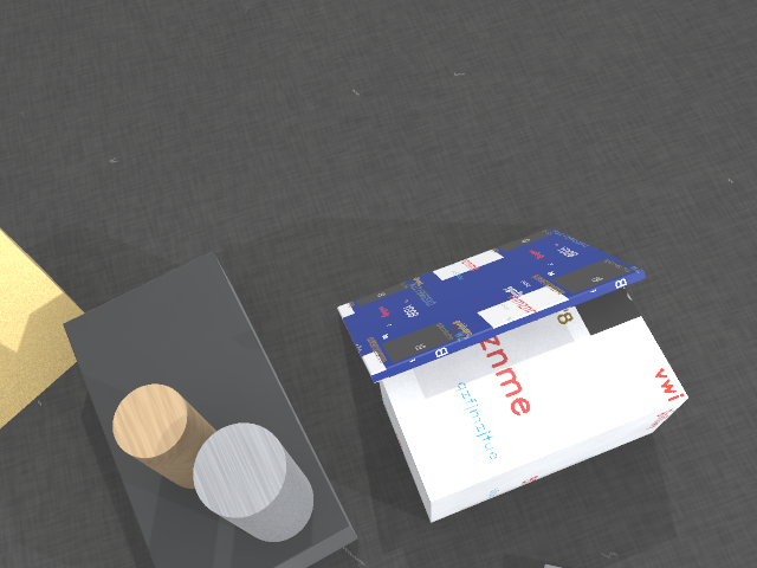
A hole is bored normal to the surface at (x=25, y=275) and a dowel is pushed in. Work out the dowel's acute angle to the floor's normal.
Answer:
60 deg
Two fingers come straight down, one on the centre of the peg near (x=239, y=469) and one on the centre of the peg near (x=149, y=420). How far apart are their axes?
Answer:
1.4 in
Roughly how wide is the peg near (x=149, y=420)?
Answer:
1.0 in
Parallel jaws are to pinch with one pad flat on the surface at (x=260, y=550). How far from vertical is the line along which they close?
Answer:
0 deg
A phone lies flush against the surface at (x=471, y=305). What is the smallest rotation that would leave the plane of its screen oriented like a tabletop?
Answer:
47 deg
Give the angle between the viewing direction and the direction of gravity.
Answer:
25 deg
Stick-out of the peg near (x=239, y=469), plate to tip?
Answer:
2.4 in
